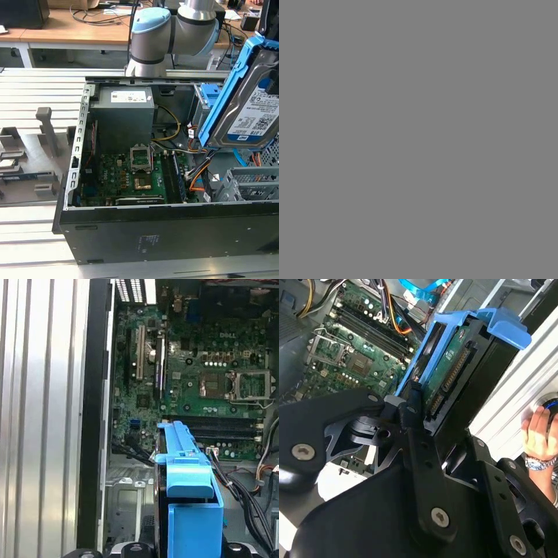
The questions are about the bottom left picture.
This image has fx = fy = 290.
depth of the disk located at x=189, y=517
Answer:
10.6 centimetres
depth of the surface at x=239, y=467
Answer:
45.4 centimetres
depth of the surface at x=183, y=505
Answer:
10.7 centimetres
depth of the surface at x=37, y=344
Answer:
50.1 centimetres
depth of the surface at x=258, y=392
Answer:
44.8 centimetres
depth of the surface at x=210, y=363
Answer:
45.1 centimetres
